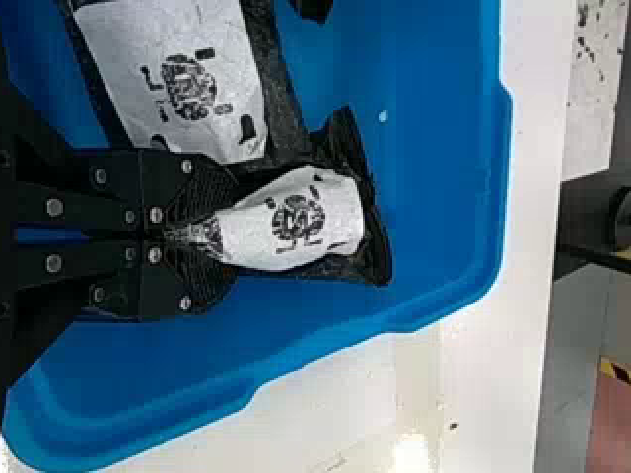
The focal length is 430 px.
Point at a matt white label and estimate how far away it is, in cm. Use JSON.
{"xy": [168, 44], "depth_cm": 15.8}
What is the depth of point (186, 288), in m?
0.151
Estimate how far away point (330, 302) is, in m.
0.229
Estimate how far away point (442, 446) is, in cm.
40.2
